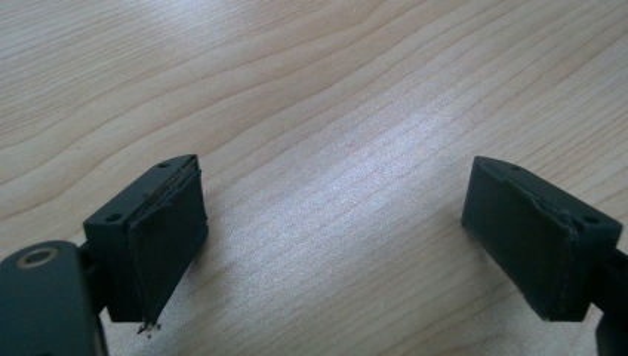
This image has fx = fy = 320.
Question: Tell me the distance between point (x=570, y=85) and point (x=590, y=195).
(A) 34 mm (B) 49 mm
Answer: B

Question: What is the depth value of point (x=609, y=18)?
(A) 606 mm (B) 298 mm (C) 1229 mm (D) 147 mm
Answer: D

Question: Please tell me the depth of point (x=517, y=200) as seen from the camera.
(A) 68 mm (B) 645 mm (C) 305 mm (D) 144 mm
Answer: A

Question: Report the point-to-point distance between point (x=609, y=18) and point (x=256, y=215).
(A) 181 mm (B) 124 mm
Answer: A

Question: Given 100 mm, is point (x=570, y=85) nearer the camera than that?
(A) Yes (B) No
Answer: B

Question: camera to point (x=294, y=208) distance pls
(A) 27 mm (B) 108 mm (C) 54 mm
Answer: B

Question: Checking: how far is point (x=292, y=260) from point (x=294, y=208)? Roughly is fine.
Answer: 17 mm.

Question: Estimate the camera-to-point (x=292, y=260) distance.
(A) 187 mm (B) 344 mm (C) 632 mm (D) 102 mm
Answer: D

